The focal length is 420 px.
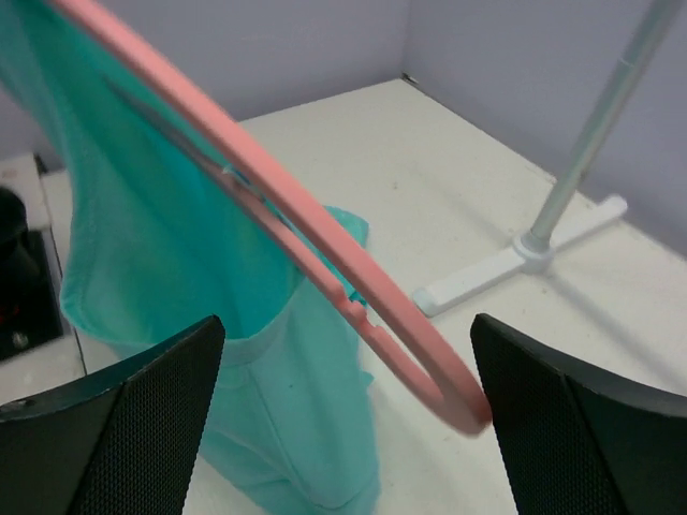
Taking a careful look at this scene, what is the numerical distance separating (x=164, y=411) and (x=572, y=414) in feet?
0.306

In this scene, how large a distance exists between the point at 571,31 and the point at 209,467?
0.734 m

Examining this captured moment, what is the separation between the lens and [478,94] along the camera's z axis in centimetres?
80.8

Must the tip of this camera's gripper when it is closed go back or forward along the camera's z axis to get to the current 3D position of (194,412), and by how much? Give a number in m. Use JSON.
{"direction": "back", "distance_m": 0.026}

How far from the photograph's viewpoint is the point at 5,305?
0.453 metres

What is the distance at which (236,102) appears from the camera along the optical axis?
79.4cm

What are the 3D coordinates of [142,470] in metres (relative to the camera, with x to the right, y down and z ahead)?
(-0.047, 0.046, 0.093)

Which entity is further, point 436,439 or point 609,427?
point 436,439

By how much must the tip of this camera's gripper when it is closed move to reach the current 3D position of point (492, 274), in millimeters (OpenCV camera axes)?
(171, -6, 361)

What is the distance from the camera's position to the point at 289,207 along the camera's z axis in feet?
0.341

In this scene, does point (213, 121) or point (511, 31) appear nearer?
point (213, 121)

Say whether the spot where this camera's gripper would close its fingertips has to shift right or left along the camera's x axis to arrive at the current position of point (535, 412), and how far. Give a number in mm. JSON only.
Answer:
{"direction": "right", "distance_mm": 46}

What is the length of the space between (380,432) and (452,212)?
343 mm

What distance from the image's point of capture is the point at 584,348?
0.466 metres

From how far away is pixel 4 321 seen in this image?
0.442 m

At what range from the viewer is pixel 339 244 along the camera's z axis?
0.343ft

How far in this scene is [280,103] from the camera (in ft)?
2.777

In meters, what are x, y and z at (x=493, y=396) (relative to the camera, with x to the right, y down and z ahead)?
(0.044, 0.041, 0.131)

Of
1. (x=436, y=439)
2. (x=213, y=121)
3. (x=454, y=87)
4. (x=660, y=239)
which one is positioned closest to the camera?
(x=213, y=121)

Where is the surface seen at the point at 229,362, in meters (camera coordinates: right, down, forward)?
(-0.062, 0.049, 0.212)

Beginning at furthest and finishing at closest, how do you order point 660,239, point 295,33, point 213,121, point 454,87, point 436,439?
point 454,87 → point 295,33 → point 660,239 → point 436,439 → point 213,121

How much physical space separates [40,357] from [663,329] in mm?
685

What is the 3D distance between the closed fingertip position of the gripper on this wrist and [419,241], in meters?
0.436

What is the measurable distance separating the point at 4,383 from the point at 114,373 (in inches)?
17.02

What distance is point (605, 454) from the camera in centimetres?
7.3

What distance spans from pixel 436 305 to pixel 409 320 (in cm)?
38.1

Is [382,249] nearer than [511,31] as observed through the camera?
Yes
